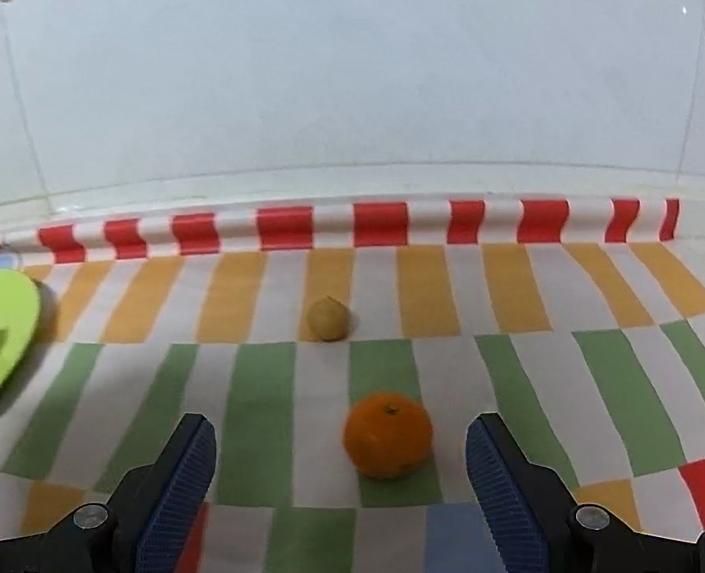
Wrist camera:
**Question:** What's the z-distance of the small yellow-brown fruit seen at (328, 318) from the camera, in cm?
**Answer:** Around 29.5 centimeters

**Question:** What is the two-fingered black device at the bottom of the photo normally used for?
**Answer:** It is used for gripping and picking up objects.

**Question:** How far from the camera would you say the orange seen at (387, 435) is, in cm?
**Answer:** Around 20.8 centimeters

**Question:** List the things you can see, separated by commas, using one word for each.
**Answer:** orange, longan, cloth, plate, gripper, tiles

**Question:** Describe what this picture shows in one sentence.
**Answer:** An open black gripper faces an orange and a smaller yellow-brown round fruit on a colorful striped cloth, with a white tiled wall behind and part of a green object at the left edge.

